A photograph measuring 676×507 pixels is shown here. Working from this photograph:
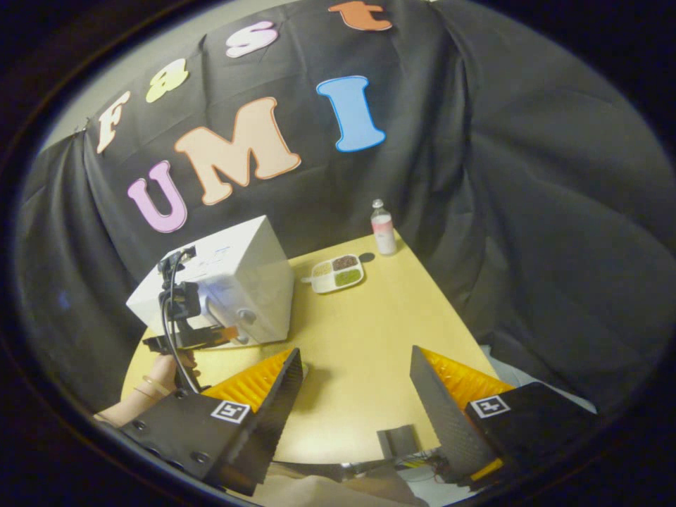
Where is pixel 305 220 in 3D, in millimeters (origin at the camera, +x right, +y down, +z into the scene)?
(-113, -133, 781)

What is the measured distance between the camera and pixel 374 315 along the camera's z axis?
0.508 m

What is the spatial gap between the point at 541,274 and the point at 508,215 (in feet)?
0.906

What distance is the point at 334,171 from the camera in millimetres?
691

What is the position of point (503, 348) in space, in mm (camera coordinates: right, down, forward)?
(889, 584, 877)

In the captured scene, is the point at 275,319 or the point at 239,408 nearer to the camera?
the point at 239,408

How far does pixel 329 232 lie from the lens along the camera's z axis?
0.820 m

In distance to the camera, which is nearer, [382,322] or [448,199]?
[382,322]

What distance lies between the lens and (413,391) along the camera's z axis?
308 mm

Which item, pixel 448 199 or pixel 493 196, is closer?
pixel 493 196

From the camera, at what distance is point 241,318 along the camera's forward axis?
0.433m

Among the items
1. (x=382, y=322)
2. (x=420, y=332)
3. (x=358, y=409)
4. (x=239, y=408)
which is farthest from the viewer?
(x=382, y=322)

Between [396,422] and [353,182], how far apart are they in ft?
2.454

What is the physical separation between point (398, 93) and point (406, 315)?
75.9 centimetres

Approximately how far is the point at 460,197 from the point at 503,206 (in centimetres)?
18.8

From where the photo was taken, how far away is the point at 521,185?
0.521 meters

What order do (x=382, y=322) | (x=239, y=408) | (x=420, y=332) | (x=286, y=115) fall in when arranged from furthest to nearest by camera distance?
(x=286, y=115)
(x=382, y=322)
(x=420, y=332)
(x=239, y=408)

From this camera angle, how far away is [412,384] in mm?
322

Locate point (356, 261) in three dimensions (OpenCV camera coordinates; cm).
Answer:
(5.8, 2.9, 70.9)

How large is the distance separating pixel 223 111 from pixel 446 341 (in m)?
0.923

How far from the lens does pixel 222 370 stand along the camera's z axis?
1.515 feet

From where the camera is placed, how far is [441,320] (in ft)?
1.406

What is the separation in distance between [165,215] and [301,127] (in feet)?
2.067
